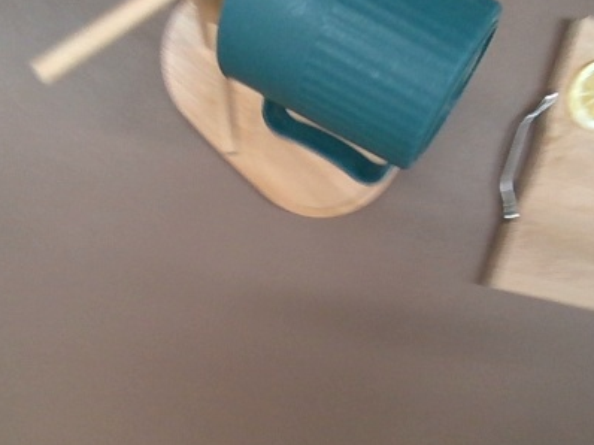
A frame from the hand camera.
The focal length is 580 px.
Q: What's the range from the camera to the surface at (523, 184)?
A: The surface at (523, 184) has a depth from the camera of 533 mm.
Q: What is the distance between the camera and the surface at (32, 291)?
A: From the look of it, the surface at (32, 291) is 493 mm from the camera.
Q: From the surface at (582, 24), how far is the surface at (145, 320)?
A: The estimated distance from the surface at (145, 320) to the surface at (582, 24) is 453 mm.
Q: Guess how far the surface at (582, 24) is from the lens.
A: The surface at (582, 24) sits 508 mm from the camera.
